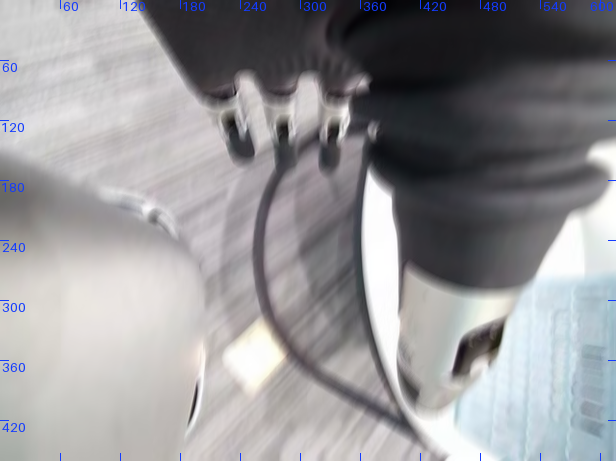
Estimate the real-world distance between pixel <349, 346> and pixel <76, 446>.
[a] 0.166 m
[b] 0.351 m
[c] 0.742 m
[c] 0.742 m
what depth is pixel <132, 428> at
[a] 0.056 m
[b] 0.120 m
[b] 0.120 m
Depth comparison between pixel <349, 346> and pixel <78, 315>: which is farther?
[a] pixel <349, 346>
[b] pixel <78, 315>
[a] pixel <349, 346>
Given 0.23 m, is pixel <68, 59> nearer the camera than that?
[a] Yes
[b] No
[b] No
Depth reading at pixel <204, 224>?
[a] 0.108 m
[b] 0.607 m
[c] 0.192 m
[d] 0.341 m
[b] 0.607 m
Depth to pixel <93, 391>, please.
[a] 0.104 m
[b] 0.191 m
[a] 0.104 m
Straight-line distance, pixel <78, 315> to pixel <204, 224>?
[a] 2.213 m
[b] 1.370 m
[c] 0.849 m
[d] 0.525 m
[d] 0.525 m
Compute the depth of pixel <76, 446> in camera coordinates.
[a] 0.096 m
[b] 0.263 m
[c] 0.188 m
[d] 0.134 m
[a] 0.096 m
